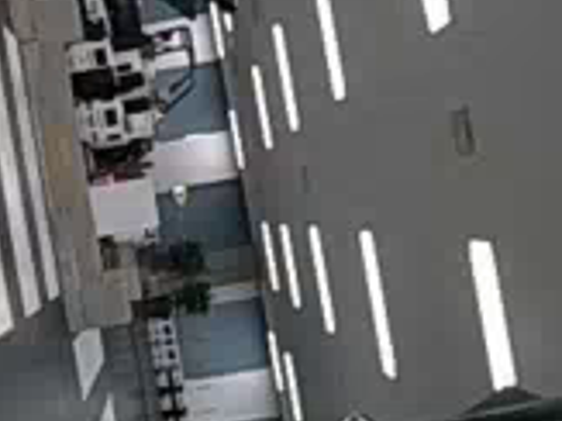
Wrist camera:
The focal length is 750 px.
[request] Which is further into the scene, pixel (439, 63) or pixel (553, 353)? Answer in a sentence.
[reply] For pixel (439, 63) versus pixel (553, 353), the deeper object is pixel (439, 63).
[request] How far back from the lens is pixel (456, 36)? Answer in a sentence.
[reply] The image puts pixel (456, 36) at a depth of 4.18 metres.
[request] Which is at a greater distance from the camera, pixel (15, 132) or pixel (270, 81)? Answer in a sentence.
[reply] Comparing pixel (270, 81) and pixel (15, 132), the more distant object is pixel (270, 81).
